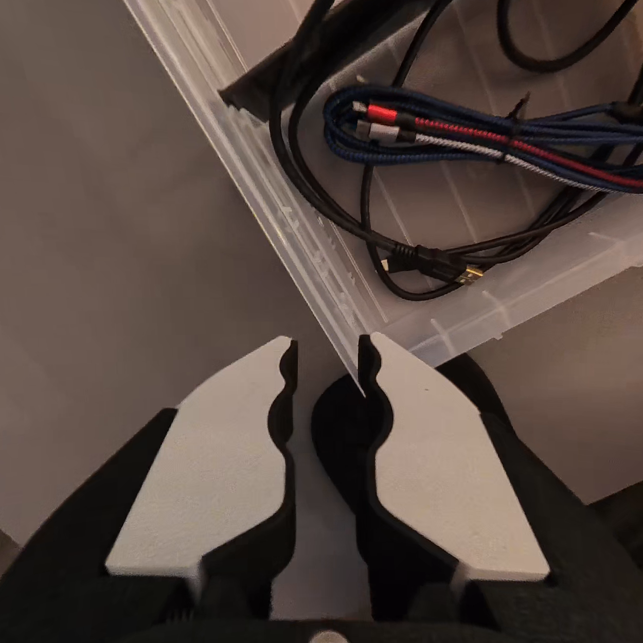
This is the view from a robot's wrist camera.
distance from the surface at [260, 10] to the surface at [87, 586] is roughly 252 millimeters
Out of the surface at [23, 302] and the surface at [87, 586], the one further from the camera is the surface at [23, 302].
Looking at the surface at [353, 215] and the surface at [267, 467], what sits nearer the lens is the surface at [267, 467].
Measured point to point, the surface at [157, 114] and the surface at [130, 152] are 25 millimeters apart.
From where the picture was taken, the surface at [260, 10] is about 225 millimeters away.
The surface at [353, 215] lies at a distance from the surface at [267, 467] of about 193 millimeters.
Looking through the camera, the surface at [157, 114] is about 237 millimeters away.
